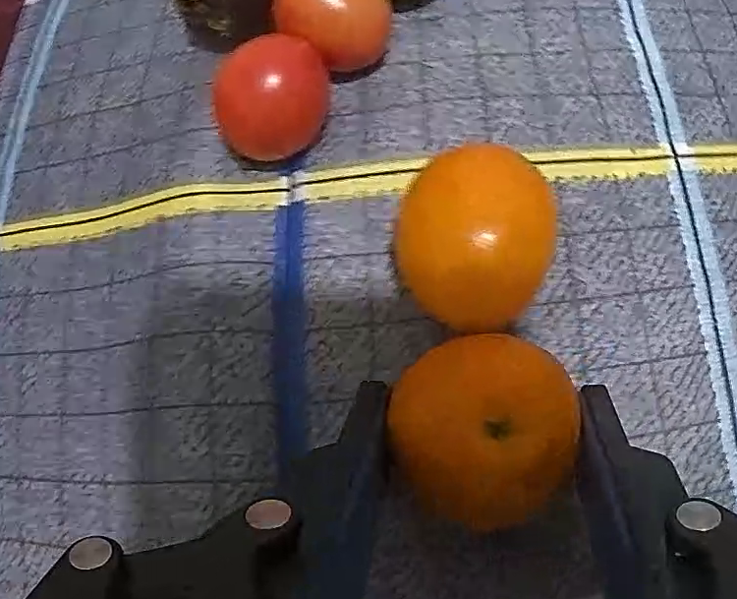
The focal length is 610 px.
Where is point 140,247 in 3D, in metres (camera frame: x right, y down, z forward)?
(-0.062, -0.013, 0.154)

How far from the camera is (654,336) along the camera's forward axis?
0.130 metres

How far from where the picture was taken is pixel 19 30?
0.192 meters

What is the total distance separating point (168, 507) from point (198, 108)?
0.354 ft

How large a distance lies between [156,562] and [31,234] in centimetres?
12.3

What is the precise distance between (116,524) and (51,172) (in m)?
0.104

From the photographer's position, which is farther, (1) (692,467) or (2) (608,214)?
(2) (608,214)

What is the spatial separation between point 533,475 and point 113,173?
0.138 metres

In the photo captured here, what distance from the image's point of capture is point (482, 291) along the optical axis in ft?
0.385

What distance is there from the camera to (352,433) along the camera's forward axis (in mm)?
102

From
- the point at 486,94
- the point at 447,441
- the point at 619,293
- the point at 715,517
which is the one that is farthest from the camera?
the point at 486,94

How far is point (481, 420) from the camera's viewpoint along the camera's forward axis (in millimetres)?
102

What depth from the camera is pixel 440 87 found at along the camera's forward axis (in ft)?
0.517

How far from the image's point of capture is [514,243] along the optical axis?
0.114 meters

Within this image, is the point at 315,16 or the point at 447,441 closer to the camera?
the point at 447,441

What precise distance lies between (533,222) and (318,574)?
0.077 m

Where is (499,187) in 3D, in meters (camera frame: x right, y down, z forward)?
(0.026, -0.022, 0.115)

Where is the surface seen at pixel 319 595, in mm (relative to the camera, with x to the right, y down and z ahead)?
(-8, 38, 71)

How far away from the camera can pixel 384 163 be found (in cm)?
15.2

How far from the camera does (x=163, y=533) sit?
0.131m

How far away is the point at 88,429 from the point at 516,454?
10.5cm

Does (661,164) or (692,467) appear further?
(661,164)

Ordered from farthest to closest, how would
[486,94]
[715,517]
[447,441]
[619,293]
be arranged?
[486,94], [619,293], [447,441], [715,517]
